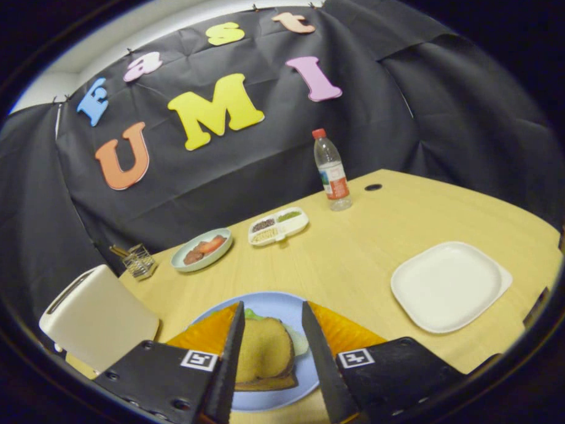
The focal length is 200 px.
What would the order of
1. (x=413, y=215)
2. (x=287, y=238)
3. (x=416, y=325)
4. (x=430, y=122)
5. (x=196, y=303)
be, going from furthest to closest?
(x=430, y=122) → (x=287, y=238) → (x=413, y=215) → (x=196, y=303) → (x=416, y=325)

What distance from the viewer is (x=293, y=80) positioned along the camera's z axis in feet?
2.230

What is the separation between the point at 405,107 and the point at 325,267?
94.5 centimetres

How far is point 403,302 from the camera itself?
0.589ft

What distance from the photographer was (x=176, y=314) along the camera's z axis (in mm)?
296

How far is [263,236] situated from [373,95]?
0.883 metres

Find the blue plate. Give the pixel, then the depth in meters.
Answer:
(282, 306), 0.233 meters

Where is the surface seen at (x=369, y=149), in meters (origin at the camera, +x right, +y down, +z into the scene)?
(0.405, -0.334, 0.817)

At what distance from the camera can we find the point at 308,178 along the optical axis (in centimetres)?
83.3

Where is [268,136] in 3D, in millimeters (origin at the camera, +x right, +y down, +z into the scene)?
(-55, -357, 757)

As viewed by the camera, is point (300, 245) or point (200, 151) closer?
point (300, 245)

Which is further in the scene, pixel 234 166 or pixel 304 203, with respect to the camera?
pixel 234 166

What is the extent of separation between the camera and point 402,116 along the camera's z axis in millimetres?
714

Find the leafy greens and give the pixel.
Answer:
(300,341)

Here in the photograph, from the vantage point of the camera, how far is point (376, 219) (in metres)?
0.414

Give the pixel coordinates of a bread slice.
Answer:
(263, 352)

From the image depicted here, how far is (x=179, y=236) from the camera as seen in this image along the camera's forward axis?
0.815 m

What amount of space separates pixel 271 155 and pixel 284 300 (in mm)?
678

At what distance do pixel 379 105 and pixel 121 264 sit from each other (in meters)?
1.616

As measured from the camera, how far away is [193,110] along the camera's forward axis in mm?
681
